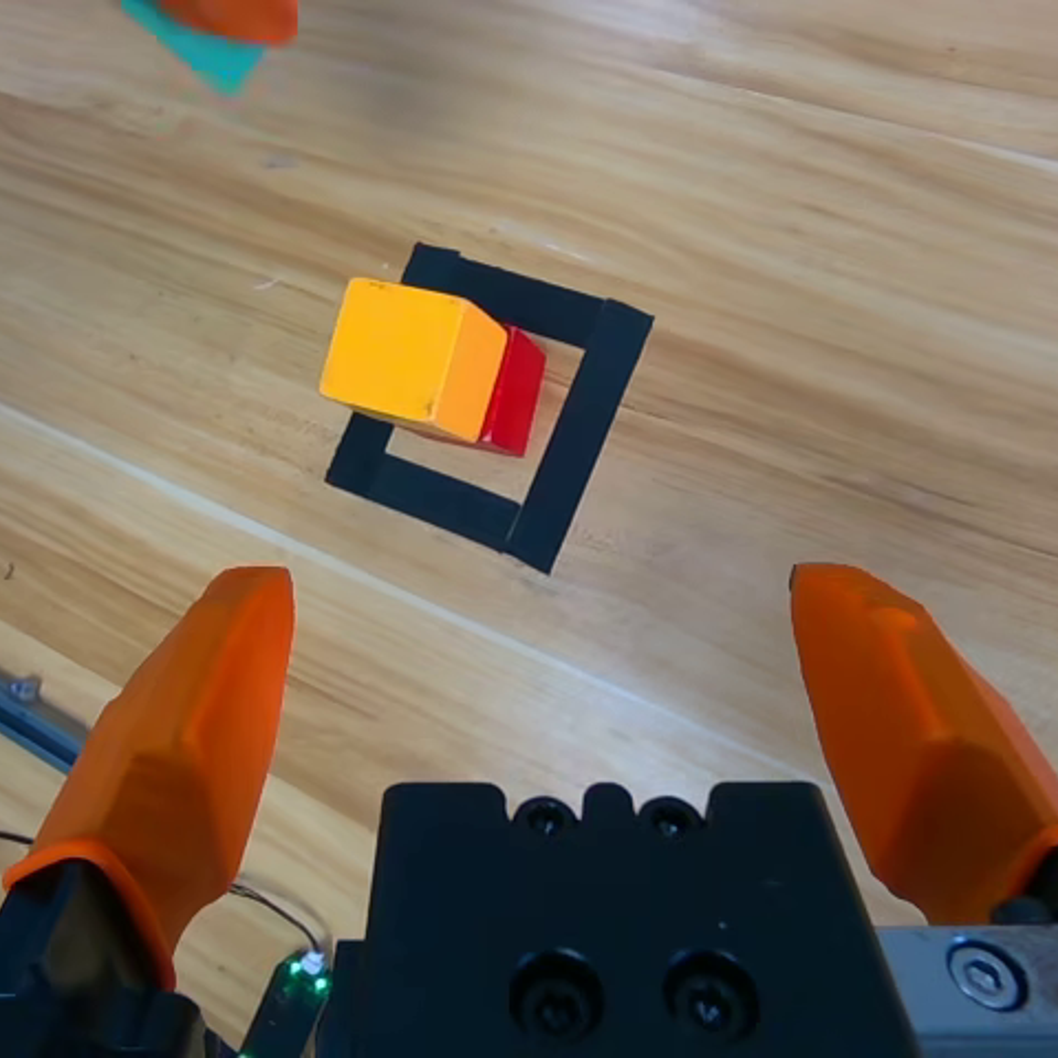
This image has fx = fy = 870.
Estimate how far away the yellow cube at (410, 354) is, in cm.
27.4
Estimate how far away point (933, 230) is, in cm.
28.8
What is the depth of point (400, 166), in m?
0.349
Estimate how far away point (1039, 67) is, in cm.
28.1
